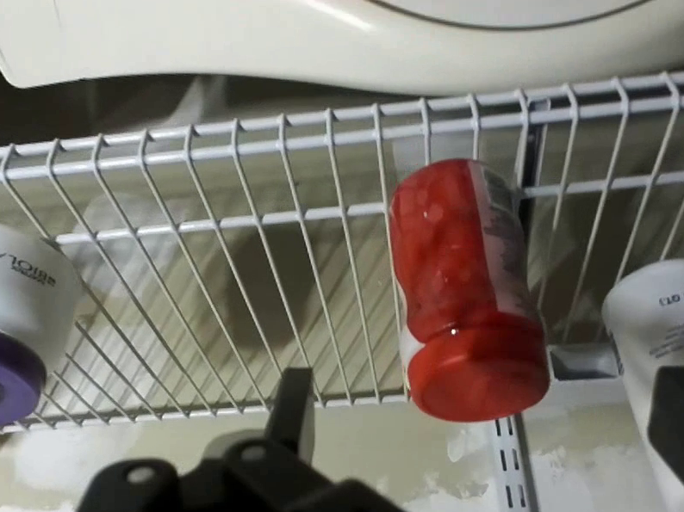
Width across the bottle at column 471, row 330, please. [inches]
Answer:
2 inches.
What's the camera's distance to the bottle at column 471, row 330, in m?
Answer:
0.27 metres.
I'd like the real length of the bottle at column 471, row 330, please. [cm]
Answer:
13 centimetres.
